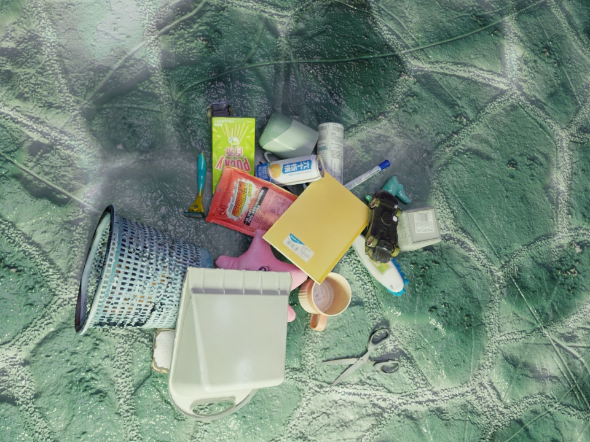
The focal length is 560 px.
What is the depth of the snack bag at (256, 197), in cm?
114.2
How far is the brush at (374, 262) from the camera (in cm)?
118.4
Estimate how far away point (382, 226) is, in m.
1.123
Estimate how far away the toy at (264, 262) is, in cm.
111.9
